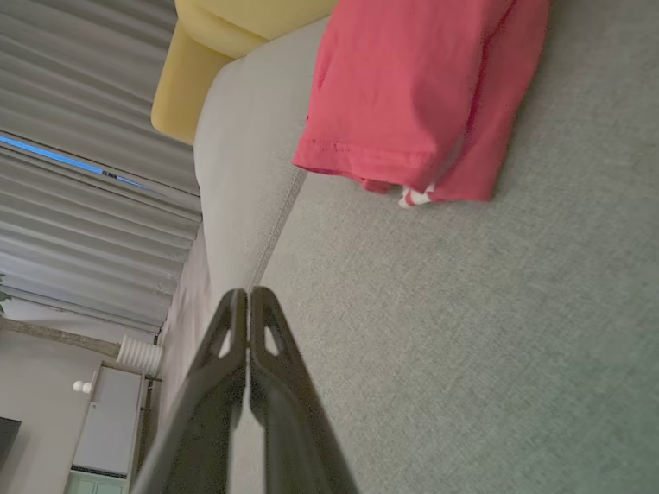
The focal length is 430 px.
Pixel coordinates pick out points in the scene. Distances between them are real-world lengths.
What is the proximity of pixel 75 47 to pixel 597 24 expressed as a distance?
148.17 inches

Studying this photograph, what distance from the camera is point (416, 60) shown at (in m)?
0.199

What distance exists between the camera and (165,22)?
10.346 ft

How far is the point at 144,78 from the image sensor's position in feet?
10.630

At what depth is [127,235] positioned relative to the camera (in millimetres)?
3642

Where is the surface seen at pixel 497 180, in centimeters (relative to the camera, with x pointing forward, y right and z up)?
(19.7, 6.9, 2.8)

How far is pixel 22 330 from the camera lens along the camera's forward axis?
3022 mm

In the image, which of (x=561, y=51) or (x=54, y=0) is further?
(x=54, y=0)

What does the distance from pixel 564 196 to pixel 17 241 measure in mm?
4259

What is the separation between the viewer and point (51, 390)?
2793 mm

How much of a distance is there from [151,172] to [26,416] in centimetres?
214.6

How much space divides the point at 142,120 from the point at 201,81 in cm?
111.3

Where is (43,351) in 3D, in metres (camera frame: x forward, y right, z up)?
(3.088, -2.333, -0.856)

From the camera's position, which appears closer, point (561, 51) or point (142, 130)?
point (561, 51)

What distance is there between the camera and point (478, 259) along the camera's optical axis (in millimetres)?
190

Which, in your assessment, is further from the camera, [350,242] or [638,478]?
[350,242]

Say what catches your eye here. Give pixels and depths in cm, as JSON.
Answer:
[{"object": "garment", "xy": [424, 52], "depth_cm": 19.8}]

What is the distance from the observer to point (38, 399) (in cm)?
267.0
